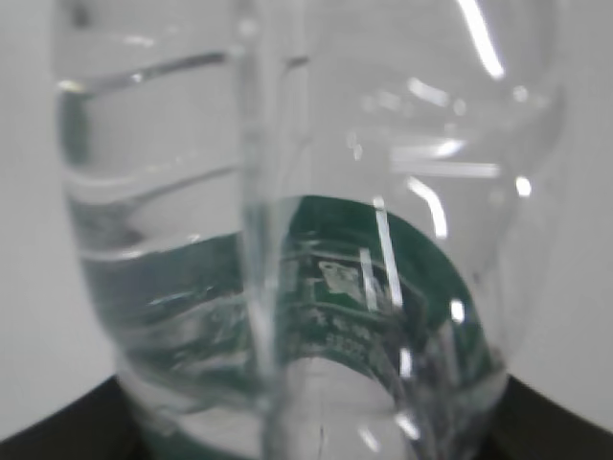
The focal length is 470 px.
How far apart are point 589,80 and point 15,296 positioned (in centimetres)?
39.2

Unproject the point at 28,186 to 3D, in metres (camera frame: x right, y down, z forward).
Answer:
(-0.187, -0.018, 0.316)

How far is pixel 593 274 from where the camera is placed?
11.24 inches

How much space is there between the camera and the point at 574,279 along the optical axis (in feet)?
0.96

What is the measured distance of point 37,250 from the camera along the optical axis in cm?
32.3

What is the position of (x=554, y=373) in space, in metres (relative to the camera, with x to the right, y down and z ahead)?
(0.149, 0.098, 0.289)

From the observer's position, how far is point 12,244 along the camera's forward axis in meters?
0.30

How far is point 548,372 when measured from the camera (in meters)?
0.29

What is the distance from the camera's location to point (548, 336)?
0.29 meters

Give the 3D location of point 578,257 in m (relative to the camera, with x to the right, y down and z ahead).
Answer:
(0.167, 0.027, 0.293)

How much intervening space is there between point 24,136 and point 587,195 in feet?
1.20

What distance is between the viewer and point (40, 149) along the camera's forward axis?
331mm

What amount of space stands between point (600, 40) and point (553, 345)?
0.20 meters

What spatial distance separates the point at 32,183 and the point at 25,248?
4.4cm

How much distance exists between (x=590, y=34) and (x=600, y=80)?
0.104ft

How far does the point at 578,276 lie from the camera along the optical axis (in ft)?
0.95

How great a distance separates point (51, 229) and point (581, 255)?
1.162 ft

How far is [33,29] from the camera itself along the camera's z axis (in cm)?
32.5
